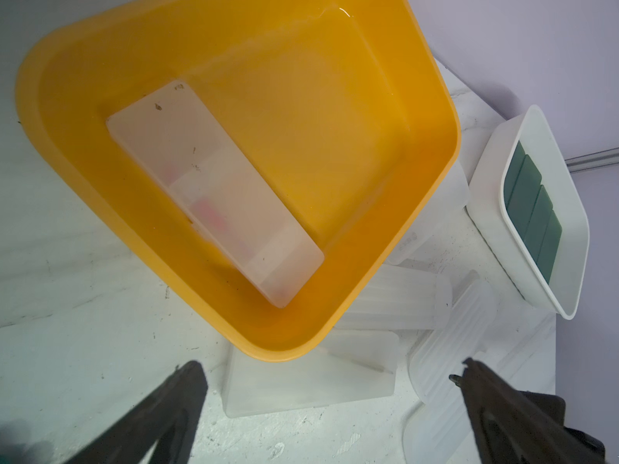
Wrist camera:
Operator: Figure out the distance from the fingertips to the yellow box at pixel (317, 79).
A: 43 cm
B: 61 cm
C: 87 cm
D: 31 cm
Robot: D
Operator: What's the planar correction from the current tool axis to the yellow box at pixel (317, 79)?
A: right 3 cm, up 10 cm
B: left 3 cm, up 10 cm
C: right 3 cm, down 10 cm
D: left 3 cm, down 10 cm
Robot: B
